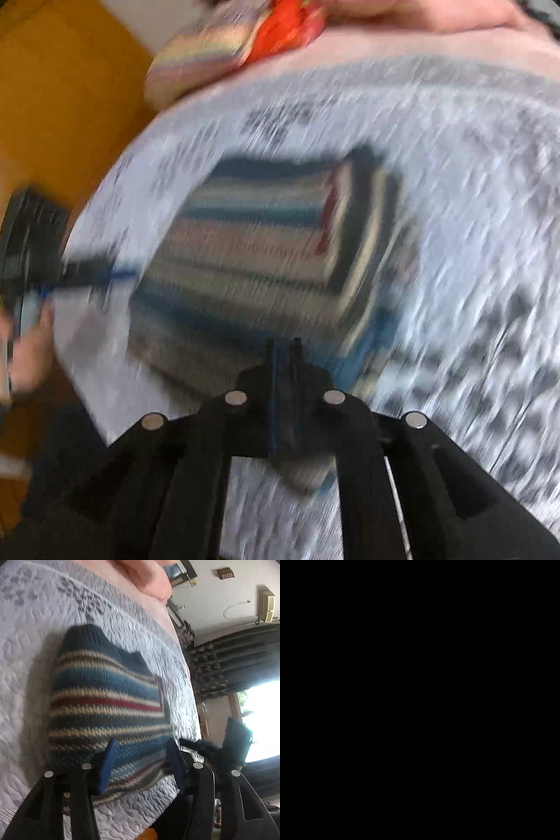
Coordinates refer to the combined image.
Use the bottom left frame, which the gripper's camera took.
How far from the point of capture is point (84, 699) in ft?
0.416

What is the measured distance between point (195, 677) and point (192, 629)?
1010mm

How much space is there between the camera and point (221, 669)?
6.995 ft

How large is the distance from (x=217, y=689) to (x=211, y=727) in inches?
28.22

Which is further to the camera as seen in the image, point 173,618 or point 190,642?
point 190,642

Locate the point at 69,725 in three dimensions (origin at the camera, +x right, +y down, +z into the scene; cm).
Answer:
(-6.9, 2.4, 11.5)

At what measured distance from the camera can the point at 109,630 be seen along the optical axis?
0.941 ft

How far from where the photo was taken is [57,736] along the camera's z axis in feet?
0.359

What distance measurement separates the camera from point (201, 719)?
7.119ft

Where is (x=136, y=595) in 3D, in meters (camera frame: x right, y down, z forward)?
(-0.022, -0.536, 0.516)

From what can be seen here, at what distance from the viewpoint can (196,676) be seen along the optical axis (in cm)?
244.3

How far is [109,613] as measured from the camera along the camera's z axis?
30.5cm

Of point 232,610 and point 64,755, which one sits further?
point 232,610

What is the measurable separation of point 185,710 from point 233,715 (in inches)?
81.35

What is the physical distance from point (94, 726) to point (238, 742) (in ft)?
0.791

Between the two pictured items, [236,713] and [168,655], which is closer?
[168,655]

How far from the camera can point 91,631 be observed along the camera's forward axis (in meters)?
0.156
